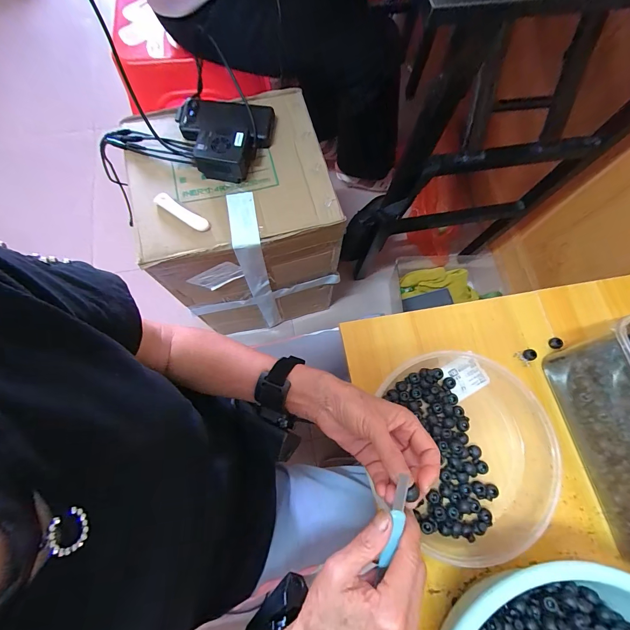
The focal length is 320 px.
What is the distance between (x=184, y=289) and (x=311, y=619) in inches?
20.26

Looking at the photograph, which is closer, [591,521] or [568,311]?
[591,521]

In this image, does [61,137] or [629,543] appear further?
[61,137]

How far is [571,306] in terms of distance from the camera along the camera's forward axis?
0.47m

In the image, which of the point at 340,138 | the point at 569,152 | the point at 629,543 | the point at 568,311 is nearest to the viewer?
the point at 629,543

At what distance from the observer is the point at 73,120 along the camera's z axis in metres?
1.11

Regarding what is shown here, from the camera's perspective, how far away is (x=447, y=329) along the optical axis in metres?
0.45

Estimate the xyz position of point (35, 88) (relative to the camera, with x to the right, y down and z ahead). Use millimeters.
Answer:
(-975, -790, 1103)

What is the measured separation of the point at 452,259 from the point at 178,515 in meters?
0.95

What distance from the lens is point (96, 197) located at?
1.20m

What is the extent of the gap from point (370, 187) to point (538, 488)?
94.1 centimetres

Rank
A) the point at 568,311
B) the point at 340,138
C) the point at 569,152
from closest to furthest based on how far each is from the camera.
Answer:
the point at 568,311 → the point at 569,152 → the point at 340,138

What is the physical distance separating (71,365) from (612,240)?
3.069ft

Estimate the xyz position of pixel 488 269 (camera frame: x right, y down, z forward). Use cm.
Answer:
(55.4, -14.6, 101.2)

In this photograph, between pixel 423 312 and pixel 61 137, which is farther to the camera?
pixel 61 137

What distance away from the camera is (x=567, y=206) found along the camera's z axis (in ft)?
2.48

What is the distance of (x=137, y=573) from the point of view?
0.801 ft

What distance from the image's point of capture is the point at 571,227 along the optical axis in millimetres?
753

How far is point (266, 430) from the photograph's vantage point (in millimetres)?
338

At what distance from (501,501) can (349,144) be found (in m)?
1.11

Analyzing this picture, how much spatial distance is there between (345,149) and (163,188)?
0.82 meters

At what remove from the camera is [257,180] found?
527mm

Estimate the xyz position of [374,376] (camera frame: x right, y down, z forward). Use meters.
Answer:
(0.082, 0.084, 0.435)
